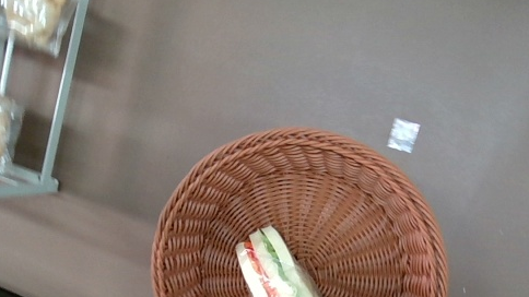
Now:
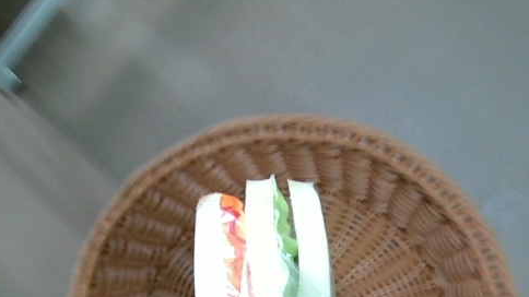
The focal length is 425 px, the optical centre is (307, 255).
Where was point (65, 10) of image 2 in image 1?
[65, 123]
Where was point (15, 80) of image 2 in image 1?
[56, 182]
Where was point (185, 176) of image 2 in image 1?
[191, 202]
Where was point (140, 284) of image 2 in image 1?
[193, 279]
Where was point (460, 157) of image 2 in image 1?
[362, 113]
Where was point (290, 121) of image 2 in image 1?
[240, 143]
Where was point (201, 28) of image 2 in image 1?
[157, 97]
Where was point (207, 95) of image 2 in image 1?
[180, 140]
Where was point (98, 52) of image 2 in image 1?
[99, 141]
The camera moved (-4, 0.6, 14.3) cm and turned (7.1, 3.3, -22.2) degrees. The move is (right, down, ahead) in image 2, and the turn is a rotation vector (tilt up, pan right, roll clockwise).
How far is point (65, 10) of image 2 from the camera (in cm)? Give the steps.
Match in image 1: (65, 123)
Lens distortion: small
Corrected for the turn = (65, 123) rotated by (-7.1, -3.3, 22.2) degrees = (101, 90)
Disparity in y = 90 - 10 = 80 px
Pixels from centre = 90 - 255 = -165 px
Depth = (focal length * move down - pixels from centre * move ahead) / disparity = (425 * 0.6 - (-165) * 14.3) / 80 = (255 - (-2359.5)) / 80 = 2614.5 / 80 = 32.7 cm
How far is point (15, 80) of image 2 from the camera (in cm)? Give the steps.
Match in image 1: (56, 182)
Lens distortion: small
Corrected for the turn = (56, 182) rotated by (-7.1, -3.3, 22.2) degrees = (67, 138)
Disparity in y = 138 - 80 = 58 px
Pixels from centre = 138 - 255 = -117 px
Depth = (focal length * move down - pixels from centre * move ahead) / disparity = (425 * 0.6 - (-117) * 14.3) / 58 = (255 - (-1673.1)) / 58 = 1928.1 / 58 = 33.2 cm
